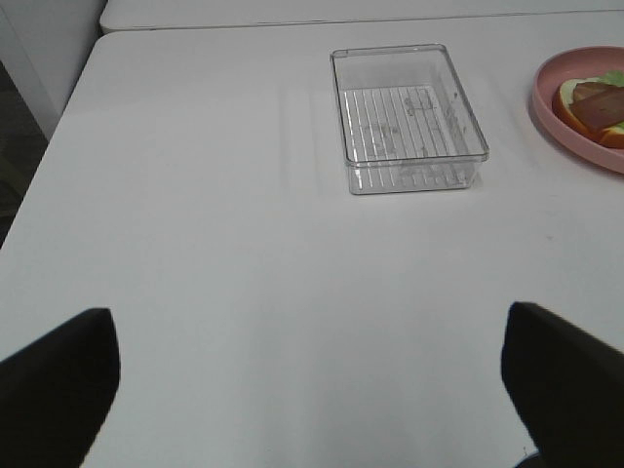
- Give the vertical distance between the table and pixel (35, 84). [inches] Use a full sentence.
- Pixel (35, 84) is 2.4 in above the table.
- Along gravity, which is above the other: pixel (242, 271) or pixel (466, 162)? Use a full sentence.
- Of pixel (242, 271) and pixel (466, 162), pixel (466, 162) is higher.
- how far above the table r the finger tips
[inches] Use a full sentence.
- The fingertips are 9.5 in off the table.
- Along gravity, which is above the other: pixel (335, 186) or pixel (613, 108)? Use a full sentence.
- The one that's higher is pixel (613, 108).
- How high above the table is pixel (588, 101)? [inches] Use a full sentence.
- Relative to the table, the height of pixel (588, 101) is 1.2 in.
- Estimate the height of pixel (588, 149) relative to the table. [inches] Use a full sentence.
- Relative to the table, the height of pixel (588, 149) is 0.8 in.
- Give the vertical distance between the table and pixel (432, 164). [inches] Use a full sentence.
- Relative to the table, the height of pixel (432, 164) is 1.4 in.
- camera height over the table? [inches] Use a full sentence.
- The lens's height over the table is 13.9 in.
